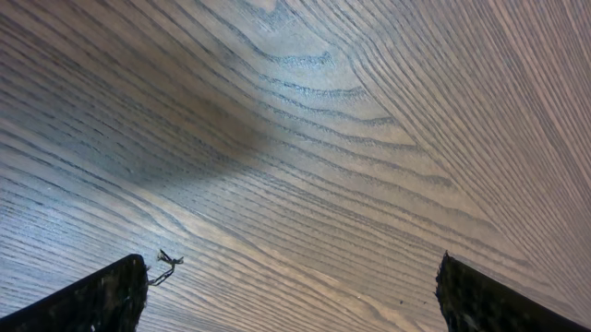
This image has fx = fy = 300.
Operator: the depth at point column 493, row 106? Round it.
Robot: Around 22 centimetres
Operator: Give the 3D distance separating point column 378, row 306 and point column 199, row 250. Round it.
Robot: Around 17 centimetres
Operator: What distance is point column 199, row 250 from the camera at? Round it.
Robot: Around 19 centimetres
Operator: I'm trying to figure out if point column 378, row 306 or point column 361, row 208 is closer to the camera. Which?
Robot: Point column 361, row 208
